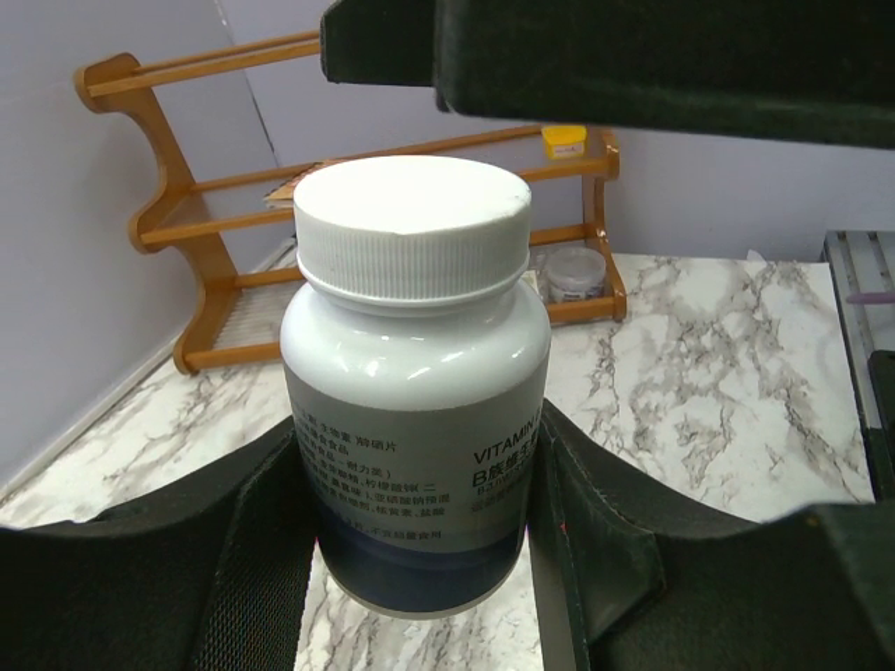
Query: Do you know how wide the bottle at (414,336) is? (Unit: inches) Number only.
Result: 1.8
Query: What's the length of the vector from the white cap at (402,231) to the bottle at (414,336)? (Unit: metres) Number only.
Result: 0.017
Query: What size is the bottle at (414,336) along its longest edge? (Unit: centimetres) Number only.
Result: 9.3
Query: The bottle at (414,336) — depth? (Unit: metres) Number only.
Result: 0.085
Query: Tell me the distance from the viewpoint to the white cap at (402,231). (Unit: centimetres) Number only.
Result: 7.5
